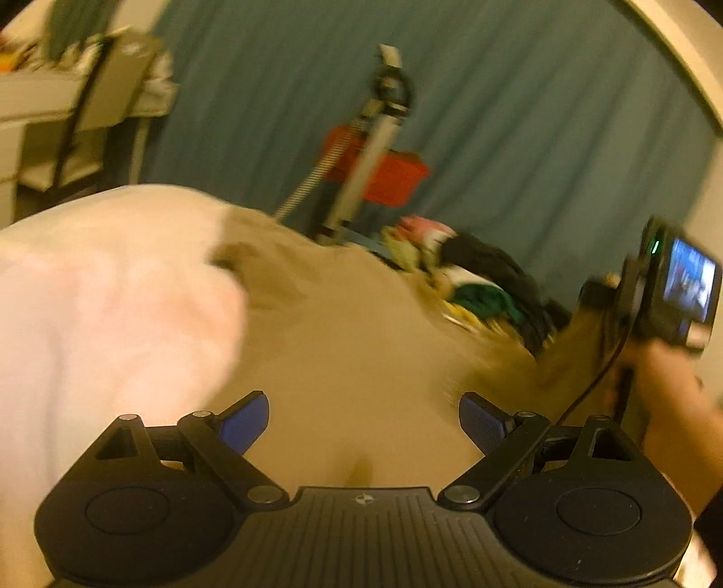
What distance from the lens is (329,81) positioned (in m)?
1.216

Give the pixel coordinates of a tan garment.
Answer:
(362, 344)

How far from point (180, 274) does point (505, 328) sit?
1098 millimetres

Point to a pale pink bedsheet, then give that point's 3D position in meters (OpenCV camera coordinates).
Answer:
(100, 317), at (-0.237, 0.001, 0.233)

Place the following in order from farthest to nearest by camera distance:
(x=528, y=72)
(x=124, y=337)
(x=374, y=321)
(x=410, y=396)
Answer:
(x=528, y=72) → (x=374, y=321) → (x=410, y=396) → (x=124, y=337)

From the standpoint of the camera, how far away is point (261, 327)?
1.109ft

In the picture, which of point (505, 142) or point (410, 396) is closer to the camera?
point (410, 396)

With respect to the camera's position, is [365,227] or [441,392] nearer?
[441,392]

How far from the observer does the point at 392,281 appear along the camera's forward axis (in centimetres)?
49.1

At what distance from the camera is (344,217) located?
3.293 ft

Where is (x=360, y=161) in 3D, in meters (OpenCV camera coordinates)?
(-0.019, -0.447, 0.910)

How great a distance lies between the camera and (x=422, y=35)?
1077mm

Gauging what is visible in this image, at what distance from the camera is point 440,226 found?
48.85 inches

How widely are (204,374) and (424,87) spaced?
4.704ft

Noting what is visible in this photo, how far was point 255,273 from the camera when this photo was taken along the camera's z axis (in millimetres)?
374

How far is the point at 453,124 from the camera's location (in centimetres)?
125.9

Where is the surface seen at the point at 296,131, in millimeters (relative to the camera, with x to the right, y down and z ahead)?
(-314, -823, 1334)

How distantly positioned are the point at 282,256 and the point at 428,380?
0.231m

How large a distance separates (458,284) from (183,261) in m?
0.925
